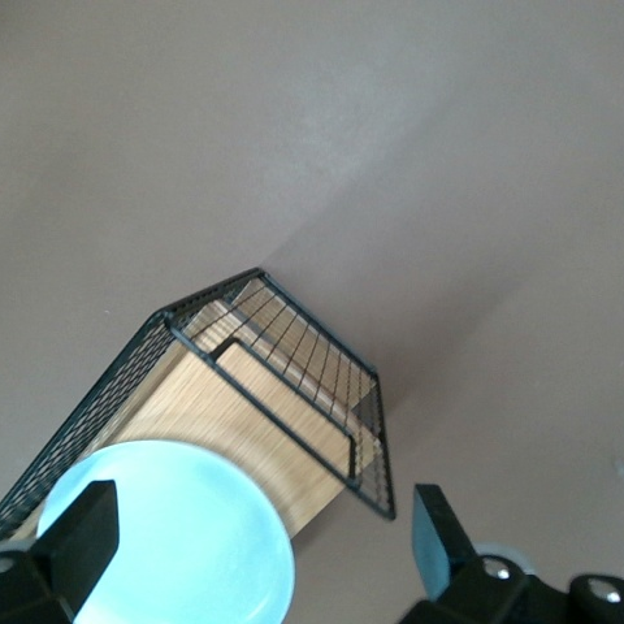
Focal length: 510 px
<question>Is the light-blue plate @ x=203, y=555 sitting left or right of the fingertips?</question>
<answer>left</answer>
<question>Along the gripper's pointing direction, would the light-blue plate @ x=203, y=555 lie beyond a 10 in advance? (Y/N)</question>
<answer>N</answer>
